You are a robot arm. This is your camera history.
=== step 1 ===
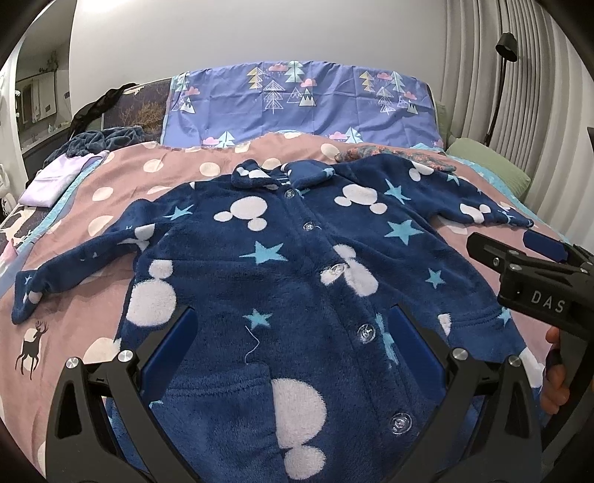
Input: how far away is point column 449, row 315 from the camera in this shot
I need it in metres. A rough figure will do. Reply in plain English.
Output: It's roughly 0.19 meters from the lens.
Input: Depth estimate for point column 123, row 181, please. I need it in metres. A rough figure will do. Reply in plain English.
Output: Maybe 0.51 meters.
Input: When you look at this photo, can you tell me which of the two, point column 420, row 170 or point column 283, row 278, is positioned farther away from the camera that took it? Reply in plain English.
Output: Point column 420, row 170, I'd say.
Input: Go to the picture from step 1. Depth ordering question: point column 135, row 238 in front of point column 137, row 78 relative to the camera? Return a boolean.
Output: True
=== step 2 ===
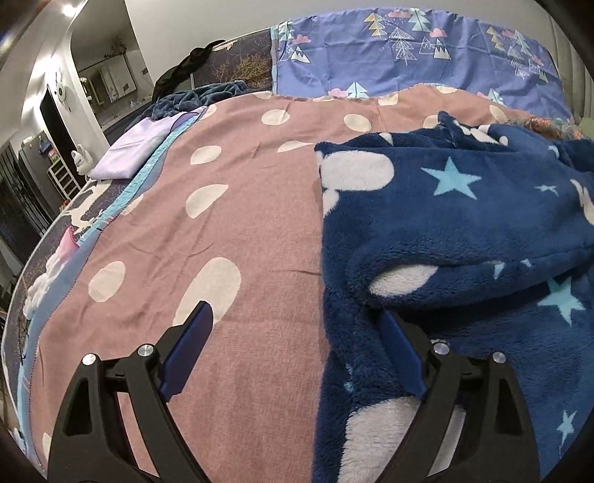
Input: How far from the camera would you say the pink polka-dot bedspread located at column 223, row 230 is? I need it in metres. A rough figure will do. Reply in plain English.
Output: It's about 0.23 meters away.
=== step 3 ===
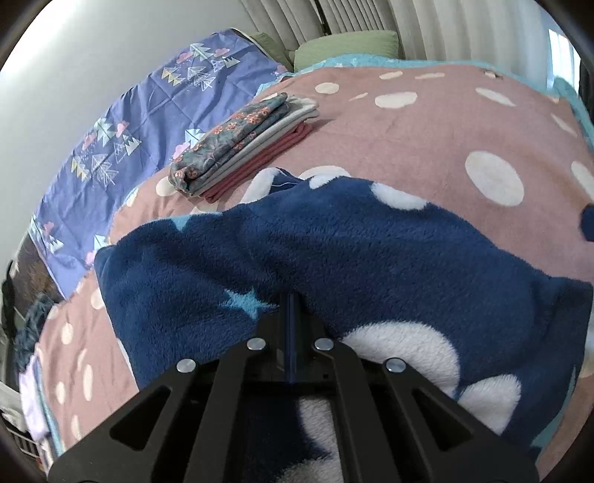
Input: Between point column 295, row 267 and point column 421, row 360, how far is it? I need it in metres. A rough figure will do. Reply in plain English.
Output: Around 0.07 meters, point to point.
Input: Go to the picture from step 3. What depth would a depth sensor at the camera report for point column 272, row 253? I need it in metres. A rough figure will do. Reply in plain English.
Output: I'd estimate 0.11 meters.
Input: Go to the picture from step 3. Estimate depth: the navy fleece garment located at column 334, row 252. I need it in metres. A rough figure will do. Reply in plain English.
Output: I'd say 0.10 meters.
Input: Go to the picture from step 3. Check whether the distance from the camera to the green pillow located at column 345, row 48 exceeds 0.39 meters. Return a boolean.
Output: True
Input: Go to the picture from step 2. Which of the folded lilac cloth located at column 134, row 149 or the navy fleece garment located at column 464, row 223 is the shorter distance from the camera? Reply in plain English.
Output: It looks like the navy fleece garment is nearer.
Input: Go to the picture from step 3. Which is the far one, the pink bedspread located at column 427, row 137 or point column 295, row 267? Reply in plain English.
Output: The pink bedspread located at column 427, row 137, by depth.
